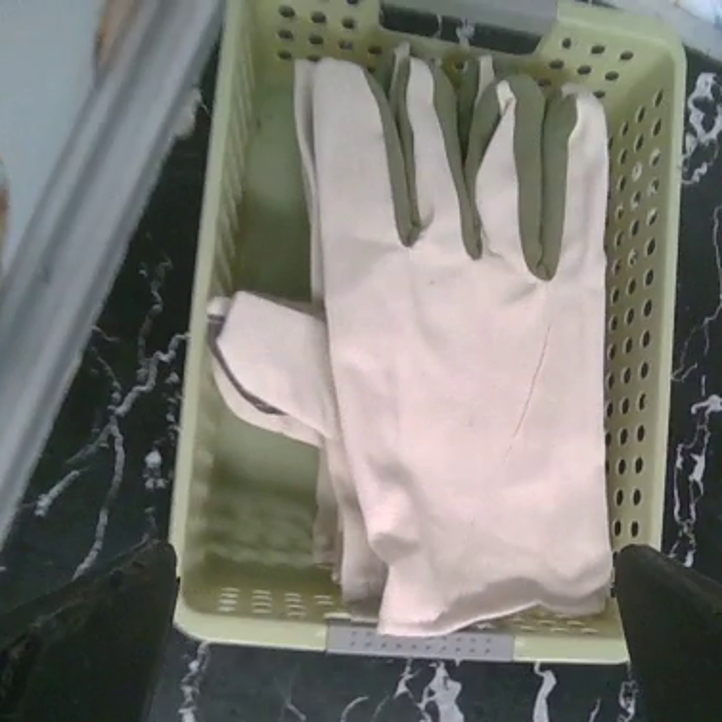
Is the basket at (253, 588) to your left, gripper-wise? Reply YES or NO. YES.
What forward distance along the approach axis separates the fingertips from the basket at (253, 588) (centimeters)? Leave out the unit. 10.5
